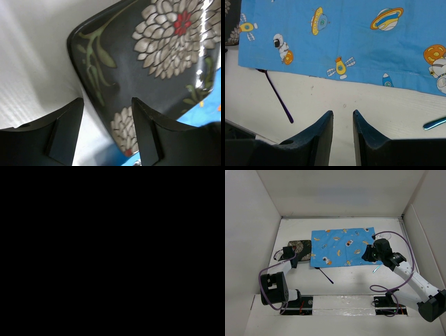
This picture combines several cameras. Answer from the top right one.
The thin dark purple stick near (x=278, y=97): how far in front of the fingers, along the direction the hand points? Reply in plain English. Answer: 16.4 centimeters from the fingertips.
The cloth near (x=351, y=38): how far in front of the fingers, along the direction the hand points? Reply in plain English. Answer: 19.1 centimeters from the fingertips.
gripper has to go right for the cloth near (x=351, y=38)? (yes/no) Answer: yes
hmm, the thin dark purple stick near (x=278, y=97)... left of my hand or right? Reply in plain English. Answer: Left, I think.
